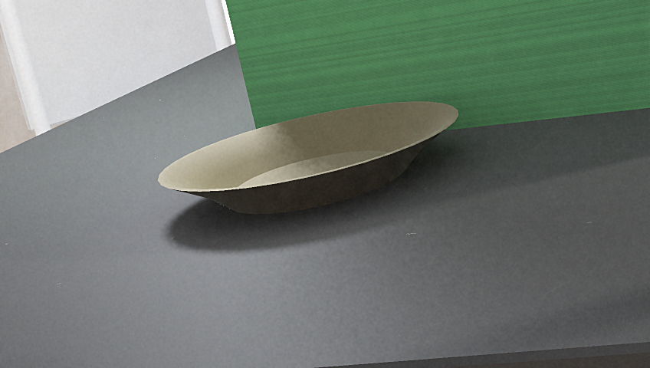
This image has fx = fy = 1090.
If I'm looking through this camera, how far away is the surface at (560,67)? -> The surface at (560,67) lies at roughly 21 in from the camera.
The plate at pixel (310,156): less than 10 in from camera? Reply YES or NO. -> NO
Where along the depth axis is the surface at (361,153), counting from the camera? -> Seen from the camera, the surface at (361,153) lies at a depth of 22 in.
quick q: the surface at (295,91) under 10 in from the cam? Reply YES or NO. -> NO
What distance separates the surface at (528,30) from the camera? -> In camera coordinates, the surface at (528,30) has a depth of 21 in.
